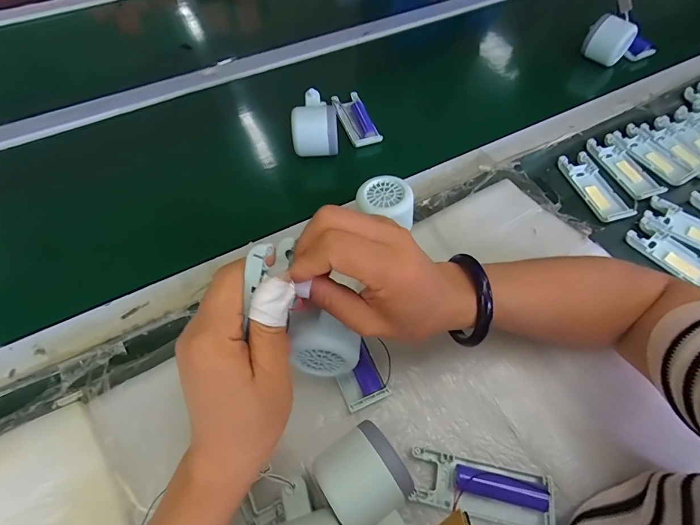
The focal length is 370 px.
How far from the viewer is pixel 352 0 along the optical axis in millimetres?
927

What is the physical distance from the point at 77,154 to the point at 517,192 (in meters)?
0.695

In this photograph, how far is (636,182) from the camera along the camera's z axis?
18.14 inches

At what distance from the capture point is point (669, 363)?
0.251 meters

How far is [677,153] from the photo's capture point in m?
0.484

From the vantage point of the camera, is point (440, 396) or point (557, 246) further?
point (557, 246)

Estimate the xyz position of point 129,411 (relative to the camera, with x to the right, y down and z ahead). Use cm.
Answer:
(-18.7, 12.6, 30.9)

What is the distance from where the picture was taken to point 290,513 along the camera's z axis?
25.1 centimetres

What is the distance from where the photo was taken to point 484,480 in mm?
272

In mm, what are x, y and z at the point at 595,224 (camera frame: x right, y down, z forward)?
(285, -44, 427)

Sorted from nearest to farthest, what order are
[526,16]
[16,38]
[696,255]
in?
[696,255] → [16,38] → [526,16]

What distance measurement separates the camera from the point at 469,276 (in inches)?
10.40

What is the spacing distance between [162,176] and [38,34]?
1.239ft

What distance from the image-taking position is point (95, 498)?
0.272 metres

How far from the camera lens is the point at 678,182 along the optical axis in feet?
1.477

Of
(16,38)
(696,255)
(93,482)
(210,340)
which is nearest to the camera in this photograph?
(210,340)

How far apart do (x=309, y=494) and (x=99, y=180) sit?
2.136 feet

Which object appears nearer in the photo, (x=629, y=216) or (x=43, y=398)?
(x=43, y=398)

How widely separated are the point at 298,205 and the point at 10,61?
2.008ft

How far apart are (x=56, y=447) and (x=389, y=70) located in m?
0.870

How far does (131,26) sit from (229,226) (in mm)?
555

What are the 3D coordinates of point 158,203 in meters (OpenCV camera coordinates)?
(-0.373, -0.114, 0.719)

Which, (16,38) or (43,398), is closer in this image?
(43,398)
